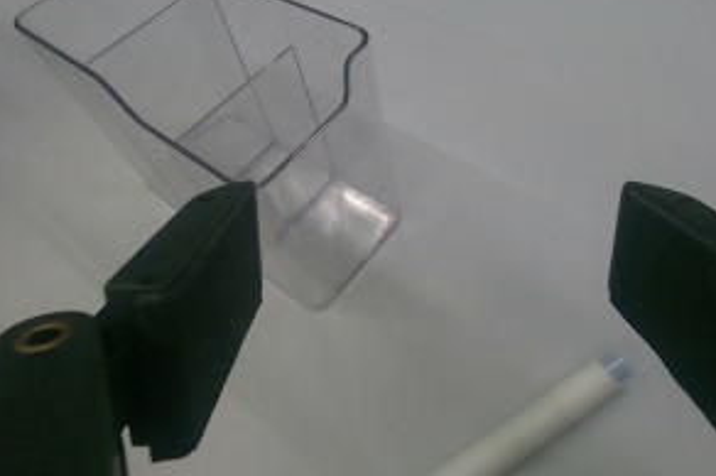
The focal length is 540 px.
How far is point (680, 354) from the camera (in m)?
0.081
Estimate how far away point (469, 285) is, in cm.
22.0
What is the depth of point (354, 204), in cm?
20.3
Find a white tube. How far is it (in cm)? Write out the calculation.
Pixel: (501, 450)
Edges: (523, 411), (546, 443)
Apparent size = √((546 - 523)² + (443 - 411)²) = 39 px
Physical size ≈ 1.2 cm
Depth = focal length · physical size / apparent size = 540 · 1.2 / 39 = 16.6 cm
